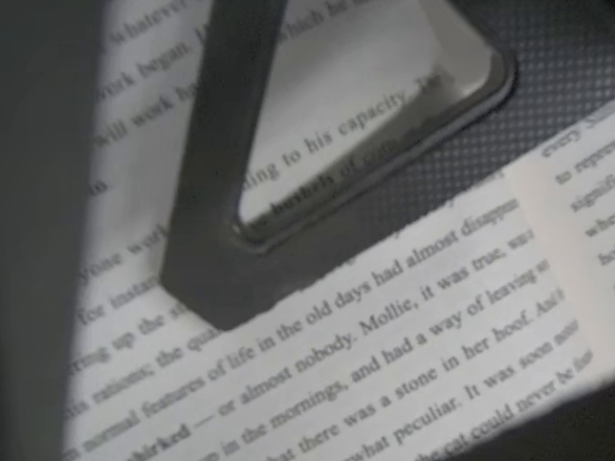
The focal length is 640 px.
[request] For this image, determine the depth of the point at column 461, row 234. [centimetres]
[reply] 13.6
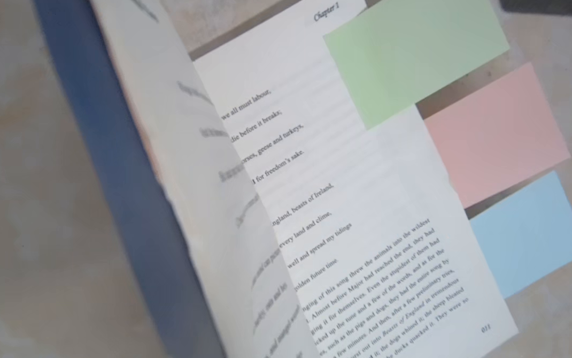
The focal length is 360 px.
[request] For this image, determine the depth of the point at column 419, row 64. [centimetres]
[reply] 20.4
